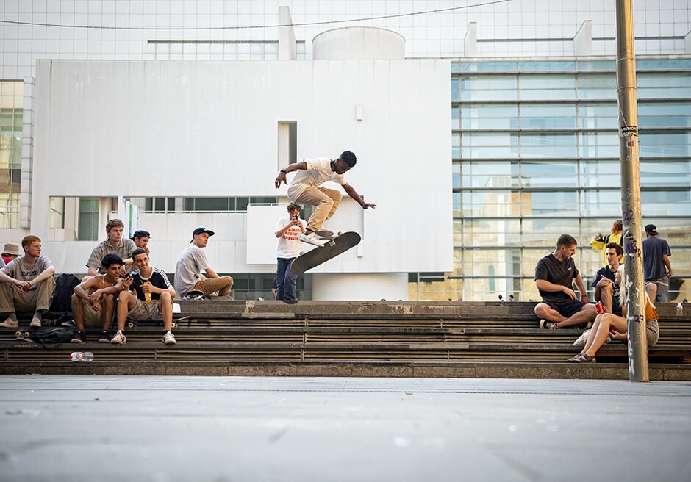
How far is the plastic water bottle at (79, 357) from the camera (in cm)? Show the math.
Edge pixels: (68, 357), (93, 357)
True size ≈ 29.0 cm
Size in pixels = 93 - 68 = 25 px
Focal length ≈ 710 px
Distance from the camera = focal length * true size / size in pixels = 710 * 29.0 / 25 = 823.6 cm
